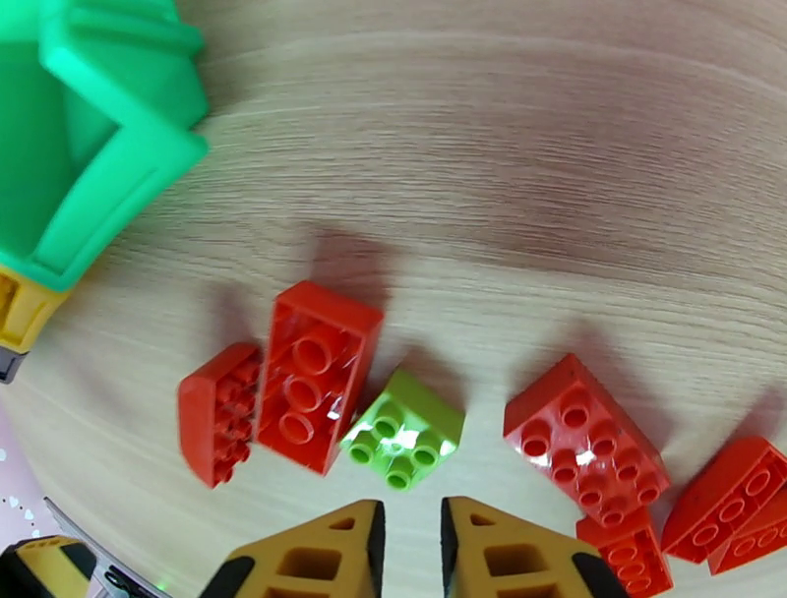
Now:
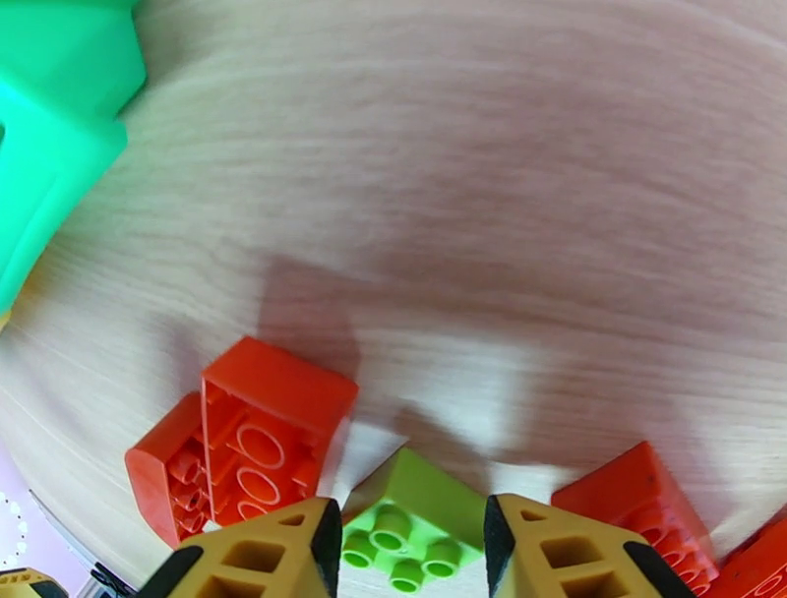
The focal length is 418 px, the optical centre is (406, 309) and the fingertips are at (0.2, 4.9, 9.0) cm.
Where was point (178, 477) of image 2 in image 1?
[223, 400]
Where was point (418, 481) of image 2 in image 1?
[410, 387]
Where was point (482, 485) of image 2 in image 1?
[454, 395]
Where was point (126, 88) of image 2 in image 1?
[195, 114]
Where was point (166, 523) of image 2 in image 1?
[204, 454]
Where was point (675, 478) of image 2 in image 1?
[607, 390]
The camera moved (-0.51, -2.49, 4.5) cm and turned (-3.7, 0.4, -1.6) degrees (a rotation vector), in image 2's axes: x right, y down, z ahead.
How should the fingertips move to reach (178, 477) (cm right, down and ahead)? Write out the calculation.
In image 1: (223, 400)
Lens distortion: too large to triangulate
Depth by eye: about 9.5 cm
Right of the camera: about -6.4 cm
Down from the camera: about 4.7 cm
Offset = (right, down, depth) - fingertips = (-6.4, 4.7, 9.5) - (0.2, 4.9, 9.0) = (-6.6, -0.2, 0.5) cm
Between the fingers? no
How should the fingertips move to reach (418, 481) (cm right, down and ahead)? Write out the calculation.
In image 1: (410, 387)
Lens distortion: small
Corrected for the turn = (410, 387) rotated by (3.7, -0.4, 1.6) degrees = (405, 359)
Parallax in y = 359 - 481 = -122 px
Pixels from centre = 359 - 309 = 50 px
Depth = (focal length * move down - pixels from centre * move ahead) / parallax = (418 * (-2.49) - 50 * 4.5) / (-122) = (-1040.82 - 225) / (-122) = -1265.82 / (-122) = 10.4 cm
Right of the camera: about 0.3 cm
Down from the camera: about 4.5 cm
Offset = (right, down, depth) - fingertips = (0.3, 4.5, 10.4) - (0.2, 4.9, 9.0) = (0.1, -0.4, 1.4) cm
Between the fingers? maybe
